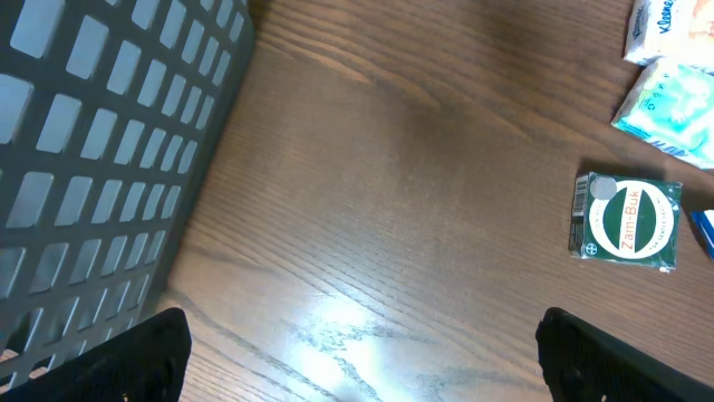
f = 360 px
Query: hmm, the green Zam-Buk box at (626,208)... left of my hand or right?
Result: Hmm, right.
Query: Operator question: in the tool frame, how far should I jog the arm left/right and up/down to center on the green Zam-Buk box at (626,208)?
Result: Shift 19.1 cm to the right and 4.5 cm down.
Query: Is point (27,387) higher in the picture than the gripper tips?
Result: No.
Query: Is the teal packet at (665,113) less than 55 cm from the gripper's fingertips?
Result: Yes.
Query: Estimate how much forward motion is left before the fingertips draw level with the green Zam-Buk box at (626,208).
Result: Roughly 15.8 cm.
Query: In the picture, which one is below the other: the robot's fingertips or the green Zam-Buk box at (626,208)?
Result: In the picture, the robot's fingertips are below the green Zam-Buk box at (626,208).
